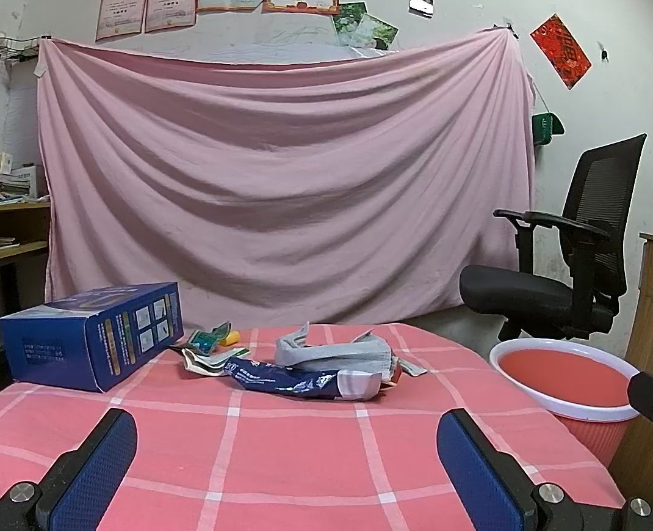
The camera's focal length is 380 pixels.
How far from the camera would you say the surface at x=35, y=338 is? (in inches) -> 10.8in
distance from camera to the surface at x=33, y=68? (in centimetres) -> 99.0cm
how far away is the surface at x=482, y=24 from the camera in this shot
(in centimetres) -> 126.7cm
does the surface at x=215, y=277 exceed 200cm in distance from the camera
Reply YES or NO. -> NO
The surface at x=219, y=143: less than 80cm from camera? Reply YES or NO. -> NO
